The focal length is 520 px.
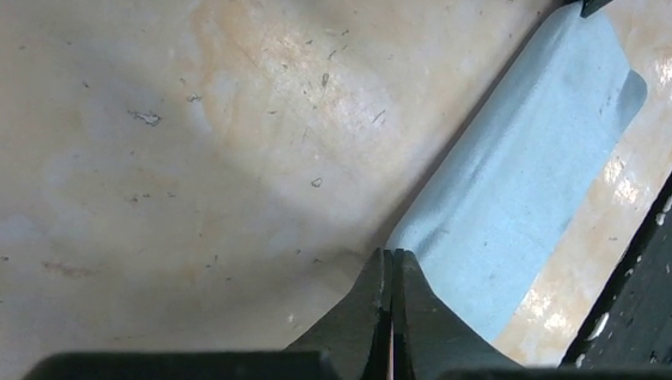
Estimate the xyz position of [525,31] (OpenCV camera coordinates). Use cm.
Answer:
(6.7, -5.6, 17.5)

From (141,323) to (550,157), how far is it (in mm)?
146

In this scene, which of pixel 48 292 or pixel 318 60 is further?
pixel 318 60

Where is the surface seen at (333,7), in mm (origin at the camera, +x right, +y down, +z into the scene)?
(0, -50, 144)

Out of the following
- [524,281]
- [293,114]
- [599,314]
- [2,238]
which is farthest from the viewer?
[599,314]

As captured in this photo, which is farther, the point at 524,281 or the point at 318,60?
the point at 524,281

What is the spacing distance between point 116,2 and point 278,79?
40mm

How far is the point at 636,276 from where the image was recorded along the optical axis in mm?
217

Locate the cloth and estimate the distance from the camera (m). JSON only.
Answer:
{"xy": [536, 149], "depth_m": 0.182}

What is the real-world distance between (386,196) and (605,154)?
0.10 m

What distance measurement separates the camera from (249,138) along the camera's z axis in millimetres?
139

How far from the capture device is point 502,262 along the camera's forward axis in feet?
0.59

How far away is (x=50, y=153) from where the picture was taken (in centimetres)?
12.0

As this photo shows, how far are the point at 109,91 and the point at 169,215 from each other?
32 mm

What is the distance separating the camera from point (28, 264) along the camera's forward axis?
0.12 m

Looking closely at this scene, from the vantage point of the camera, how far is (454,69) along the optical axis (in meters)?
0.16

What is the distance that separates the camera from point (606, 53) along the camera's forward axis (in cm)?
19.1

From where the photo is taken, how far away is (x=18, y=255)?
120 millimetres
